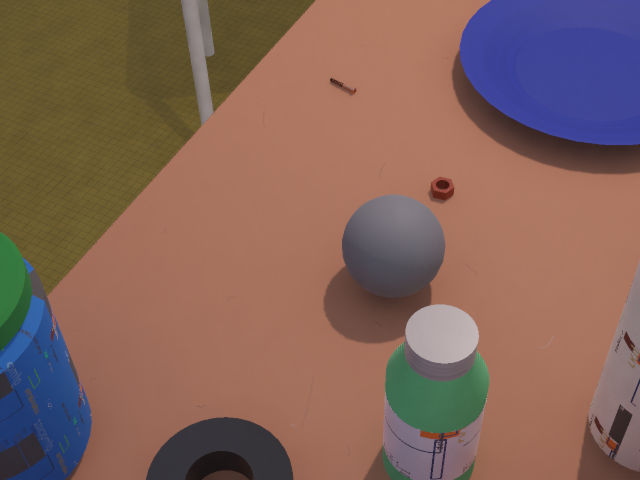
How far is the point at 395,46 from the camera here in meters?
0.684

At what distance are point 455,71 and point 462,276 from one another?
0.189 metres

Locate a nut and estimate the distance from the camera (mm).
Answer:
(442,184), 582 mm

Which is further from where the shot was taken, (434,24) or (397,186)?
(434,24)

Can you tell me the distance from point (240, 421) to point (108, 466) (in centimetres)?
7.0

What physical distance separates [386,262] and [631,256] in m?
0.155

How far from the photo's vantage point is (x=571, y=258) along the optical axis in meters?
0.543

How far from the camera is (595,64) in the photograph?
0.656m

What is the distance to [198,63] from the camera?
176.1cm

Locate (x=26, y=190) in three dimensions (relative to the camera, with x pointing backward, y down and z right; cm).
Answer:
(-192.7, -10.2, -60.4)

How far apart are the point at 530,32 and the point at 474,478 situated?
1.177ft

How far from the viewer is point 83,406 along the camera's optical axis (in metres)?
0.457

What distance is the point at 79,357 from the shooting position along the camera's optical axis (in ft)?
1.662

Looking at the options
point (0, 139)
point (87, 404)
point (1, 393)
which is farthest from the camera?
point (0, 139)

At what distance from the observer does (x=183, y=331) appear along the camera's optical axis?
51.6 centimetres

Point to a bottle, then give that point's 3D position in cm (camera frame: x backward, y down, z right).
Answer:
(434, 397), at (-38.9, 6.5, 4.8)

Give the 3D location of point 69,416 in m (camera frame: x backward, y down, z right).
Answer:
(-0.437, 0.082, -0.117)

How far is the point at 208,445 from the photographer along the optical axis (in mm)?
447

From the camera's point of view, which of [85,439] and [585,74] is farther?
[585,74]
